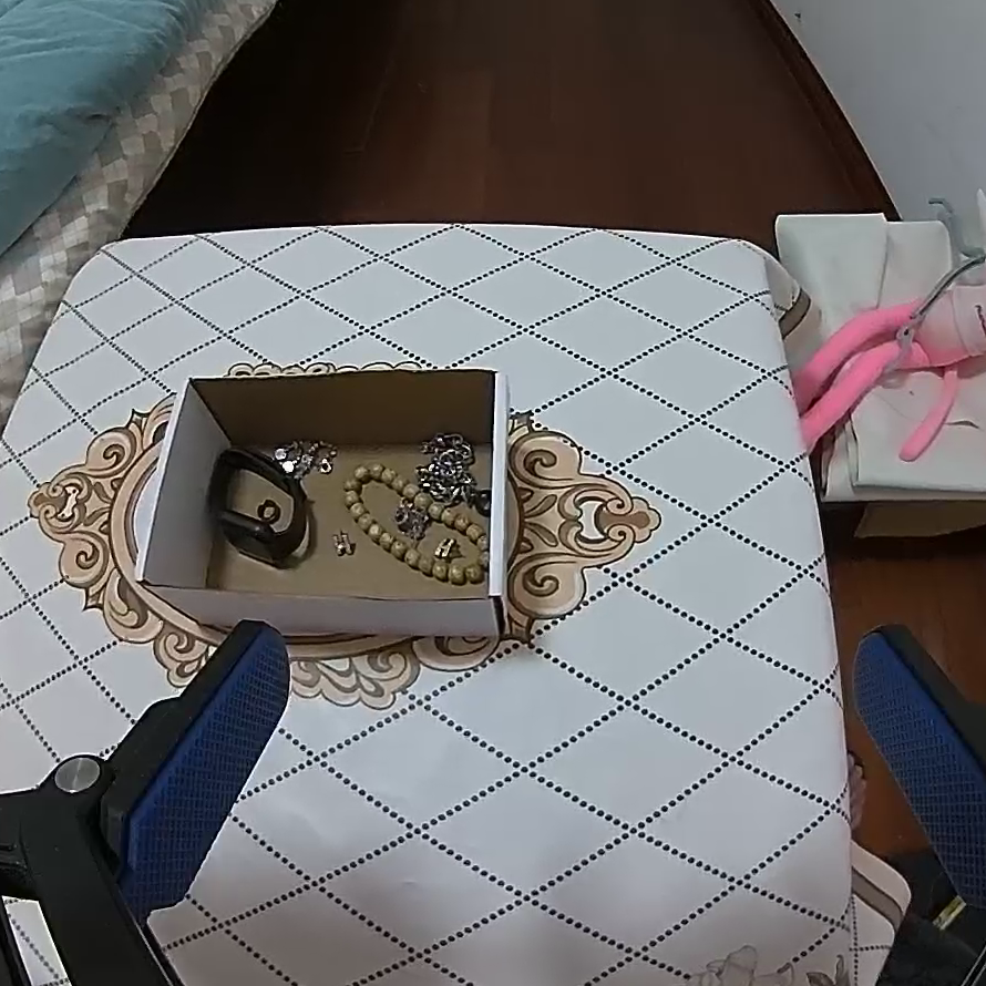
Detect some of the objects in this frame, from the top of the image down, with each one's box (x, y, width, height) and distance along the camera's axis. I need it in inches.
white cardboard box: [136, 370, 374, 267], 13.8 in
silver chain jewelry: [417, 432, 74, 83], 14.8 in
silver chain jewelry: [273, 440, 65, 37], 15.0 in
black smart band: [208, 448, 102, 119], 12.9 in
beaded bracelet: [345, 465, 141, 120], 14.5 in

